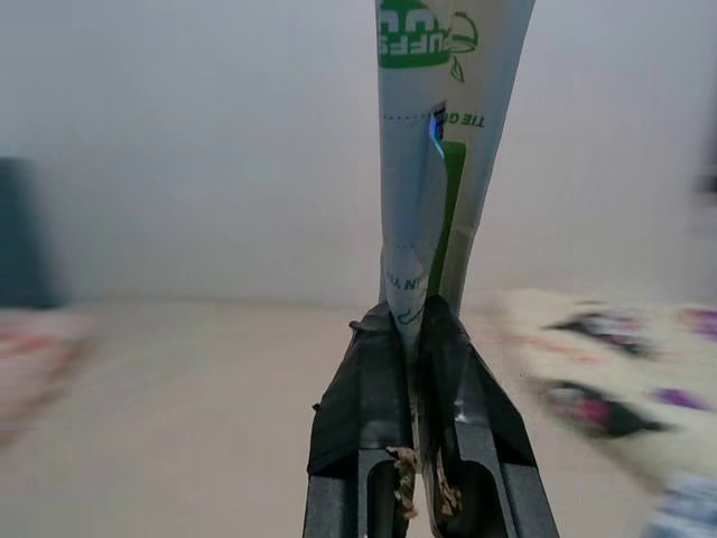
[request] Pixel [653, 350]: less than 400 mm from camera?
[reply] No
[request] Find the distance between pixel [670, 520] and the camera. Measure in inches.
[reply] Approximately 24.0 in
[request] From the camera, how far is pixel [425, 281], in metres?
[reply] Approximately 0.078 m
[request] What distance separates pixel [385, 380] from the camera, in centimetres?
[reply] Approximately 6.9 cm
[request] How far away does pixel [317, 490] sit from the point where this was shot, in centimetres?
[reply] Approximately 6.1 cm
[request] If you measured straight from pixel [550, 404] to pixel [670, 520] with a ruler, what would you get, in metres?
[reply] Approximately 0.259 m
